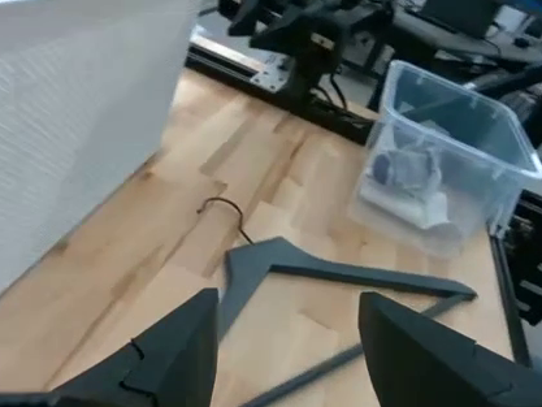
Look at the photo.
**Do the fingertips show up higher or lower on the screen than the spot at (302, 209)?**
lower

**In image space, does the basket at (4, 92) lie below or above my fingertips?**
above

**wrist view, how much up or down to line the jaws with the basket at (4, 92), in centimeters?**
up by 5.0 cm

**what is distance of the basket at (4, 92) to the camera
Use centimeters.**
about 21.9 cm

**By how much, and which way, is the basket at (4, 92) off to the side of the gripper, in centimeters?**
left by 14.0 cm

